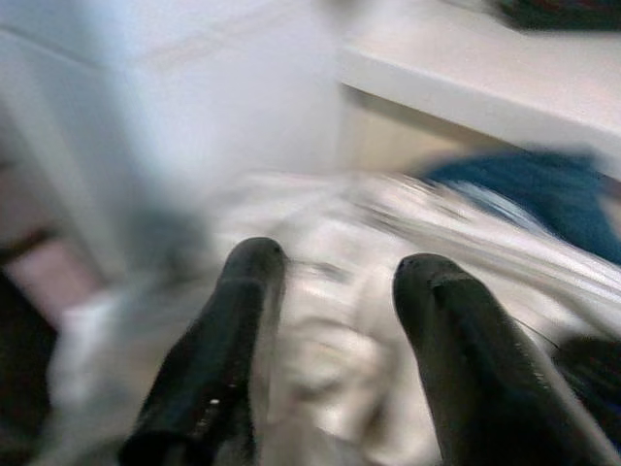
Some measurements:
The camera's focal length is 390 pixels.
pixel <455, 109> distance from lens: 30.6 cm
pixel <321, 423> distance from lens: 15.7 cm
pixel <454, 195> camera distance: 24.7 cm
